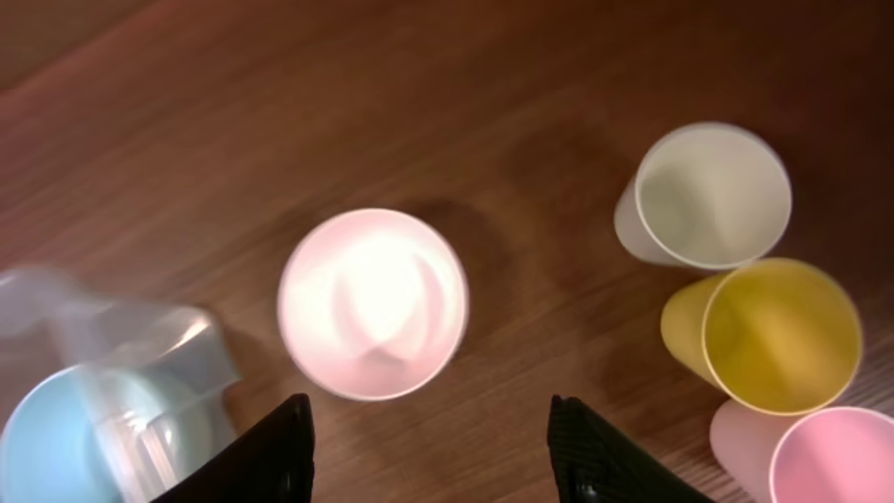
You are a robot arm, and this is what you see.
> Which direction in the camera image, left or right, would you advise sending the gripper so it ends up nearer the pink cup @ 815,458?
right
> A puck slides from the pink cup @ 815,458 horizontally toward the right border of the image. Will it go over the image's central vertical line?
no
